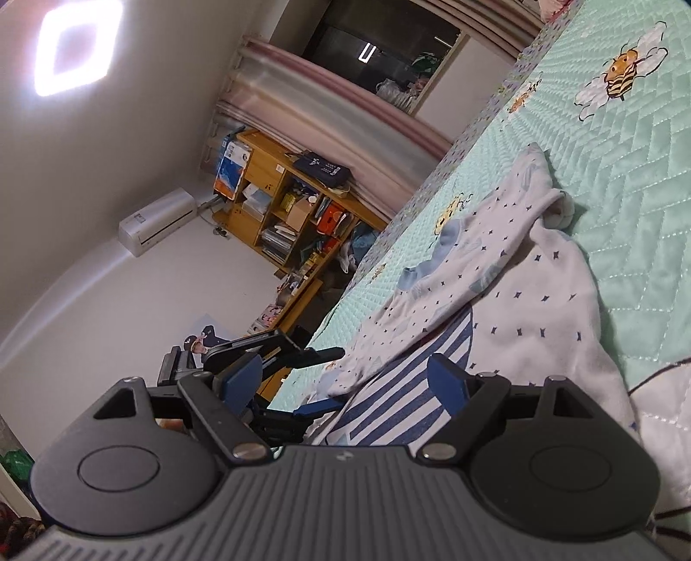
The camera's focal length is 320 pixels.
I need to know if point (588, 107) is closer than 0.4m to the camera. yes
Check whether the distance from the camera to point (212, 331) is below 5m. yes
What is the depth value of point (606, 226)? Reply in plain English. About 0.11m from the camera.
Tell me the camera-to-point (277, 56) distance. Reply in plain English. I'd say 2.18m.
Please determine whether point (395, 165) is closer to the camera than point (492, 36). no
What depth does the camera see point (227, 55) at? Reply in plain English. Roughly 2.23m.
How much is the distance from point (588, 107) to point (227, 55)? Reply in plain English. Roughly 3.09m in a straight line.
